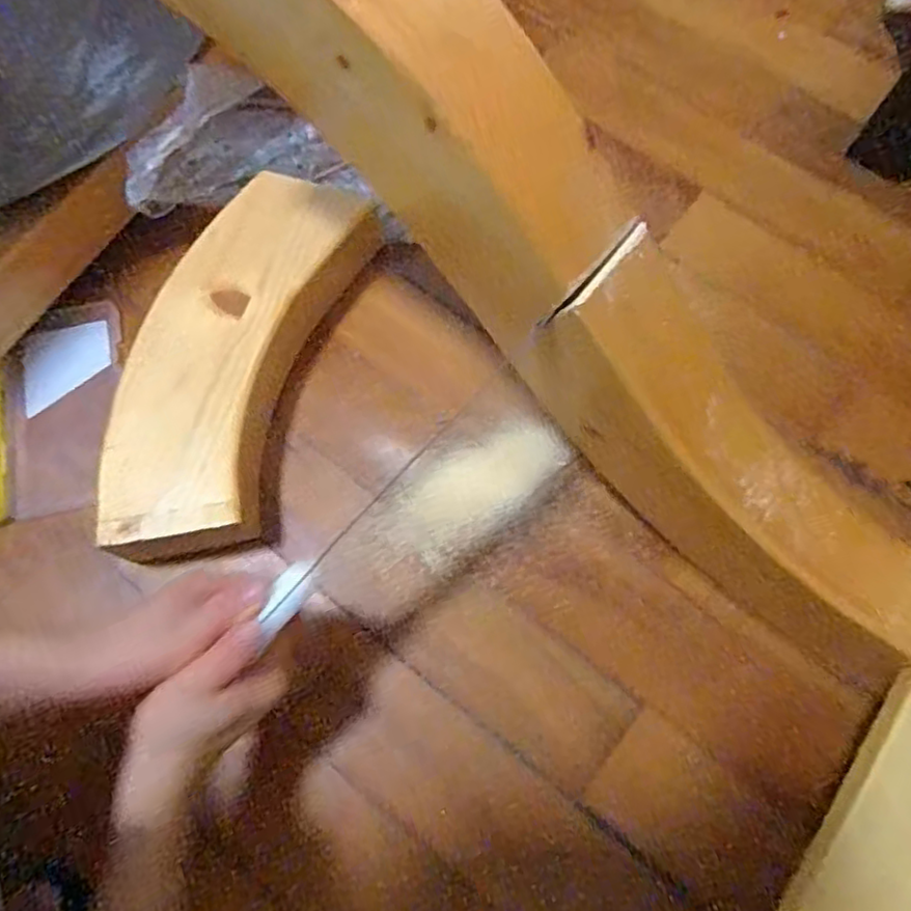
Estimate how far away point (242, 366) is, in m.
0.537
